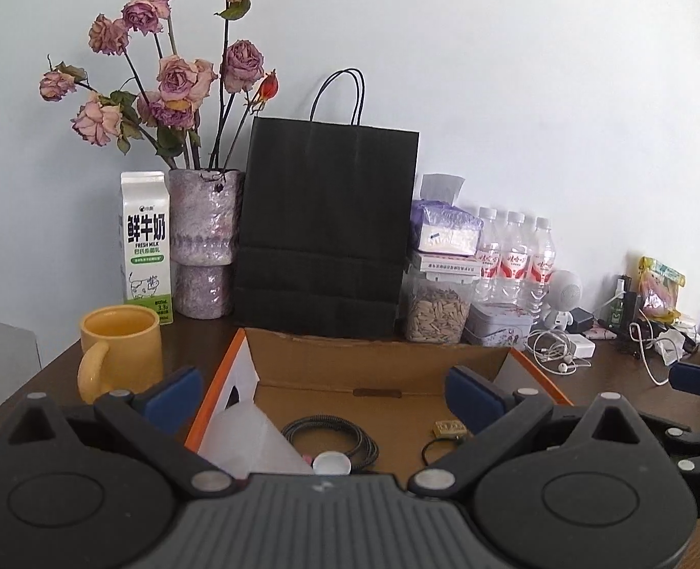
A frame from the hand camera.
open cardboard box (x, y) - (x=368, y=369)
depth reading for the yellow mug - 33.1 centimeters.
est. distance the point at (x=206, y=120) to the point at (x=356, y=40) - 30.1 centimeters.
the black bag camera distance - 56.1 centimeters.
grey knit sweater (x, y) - Grey knit sweater not visible.
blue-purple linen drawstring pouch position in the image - No blue-purple linen drawstring pouch visible.
